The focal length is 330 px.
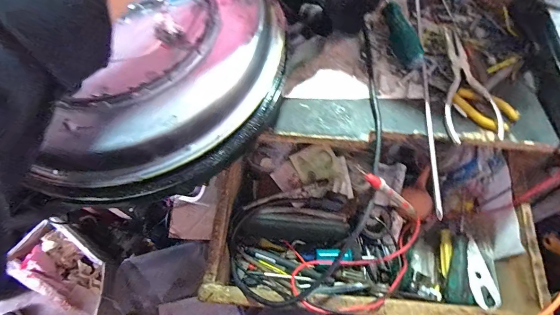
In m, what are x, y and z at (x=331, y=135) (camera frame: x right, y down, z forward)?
(0.058, -0.024, 0.370)

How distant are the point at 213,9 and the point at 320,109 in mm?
154

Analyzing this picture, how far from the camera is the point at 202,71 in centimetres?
31.2

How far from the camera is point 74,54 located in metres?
0.235

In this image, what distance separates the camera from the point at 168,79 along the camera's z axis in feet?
0.986

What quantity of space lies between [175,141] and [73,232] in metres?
0.885

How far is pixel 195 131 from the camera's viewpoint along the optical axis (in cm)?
30.1

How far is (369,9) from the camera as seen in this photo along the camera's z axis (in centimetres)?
40.9

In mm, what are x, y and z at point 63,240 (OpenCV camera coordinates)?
(-629, 242, 958)

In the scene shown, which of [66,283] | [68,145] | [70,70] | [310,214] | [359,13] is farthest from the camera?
[66,283]

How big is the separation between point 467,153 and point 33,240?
110.1cm

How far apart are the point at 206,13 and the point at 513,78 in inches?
14.05

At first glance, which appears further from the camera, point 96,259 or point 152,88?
point 96,259

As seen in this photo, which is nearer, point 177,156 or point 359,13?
point 177,156

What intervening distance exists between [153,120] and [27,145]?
0.090 metres

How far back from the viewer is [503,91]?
0.397 m

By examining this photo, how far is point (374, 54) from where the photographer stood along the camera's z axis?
416 millimetres

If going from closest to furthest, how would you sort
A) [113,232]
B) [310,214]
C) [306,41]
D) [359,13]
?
[306,41], [359,13], [310,214], [113,232]

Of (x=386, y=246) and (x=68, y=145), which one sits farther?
(x=386, y=246)

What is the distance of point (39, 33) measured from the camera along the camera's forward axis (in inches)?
8.10

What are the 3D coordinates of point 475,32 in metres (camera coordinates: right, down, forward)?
(0.252, -0.160, 0.431)

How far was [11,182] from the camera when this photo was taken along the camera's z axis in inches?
9.88

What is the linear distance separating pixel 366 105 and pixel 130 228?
91.1 cm
